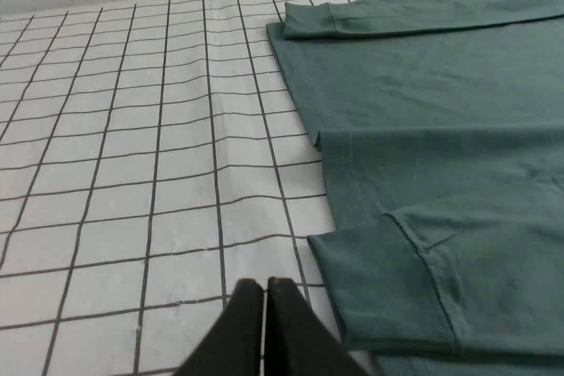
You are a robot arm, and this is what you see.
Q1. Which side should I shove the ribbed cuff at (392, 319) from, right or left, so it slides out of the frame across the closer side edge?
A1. Left

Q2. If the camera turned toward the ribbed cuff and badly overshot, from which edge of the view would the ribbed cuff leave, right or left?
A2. Left

